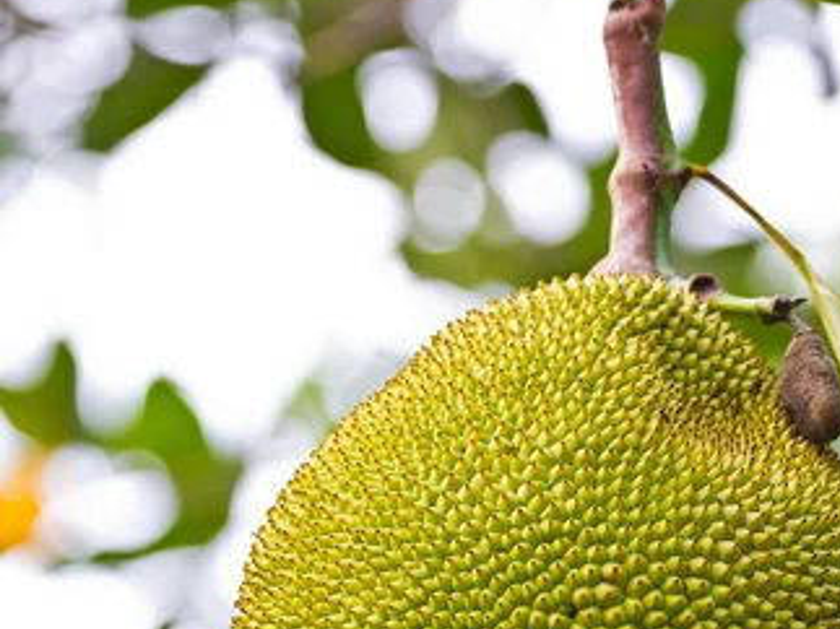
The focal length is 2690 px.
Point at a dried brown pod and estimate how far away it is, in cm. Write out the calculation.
Location: (812, 388)
Opposite edges: (799, 331), (825, 440)
Apparent span = √((825 − 799)² + (440 − 331)²) = 112 px
Actual span ≈ 4.0 cm
Distance = focal length × actual span / apparent span = 2690 × 4.0 / 112 = 96.1 cm
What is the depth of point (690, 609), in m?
0.88
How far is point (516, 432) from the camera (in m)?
0.92
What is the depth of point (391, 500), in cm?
91.9
